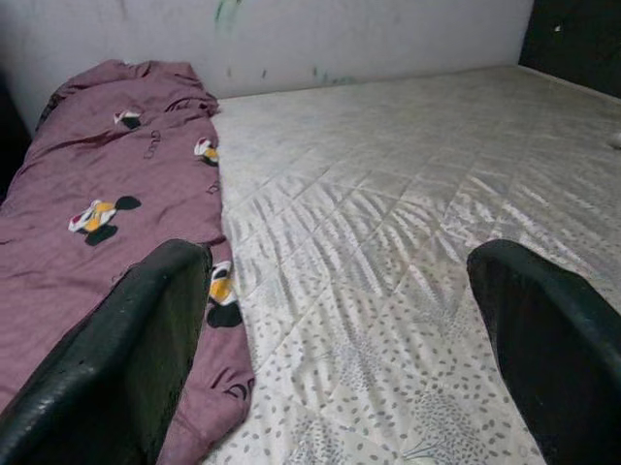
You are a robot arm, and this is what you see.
[request] Please tell me the depth of the surface at 370,126 as seen from the camera.
[reply] The distance from the camera to the surface at 370,126 comes out to 43.2 inches.
[request] Please tell me the depth of the surface at 575,150 as seen from the camera.
[reply] The distance from the camera to the surface at 575,150 comes out to 37.1 inches.
[request] Please tell me the depth of the surface at 489,175 as seen from the camera.
[reply] The distance from the camera to the surface at 489,175 comes out to 33.8 inches.
[request] Please tell me the depth of the surface at 224,436 as seen from the camera.
[reply] The distance from the camera to the surface at 224,436 comes out to 16.8 inches.
[request] Please tell me the depth of the surface at 203,91 as seen from the camera.
[reply] The distance from the camera to the surface at 203,91 comes out to 46.9 inches.
[request] Please tell me the depth of the surface at 281,338 as seen from the camera.
[reply] The distance from the camera to the surface at 281,338 comes out to 20.9 inches.
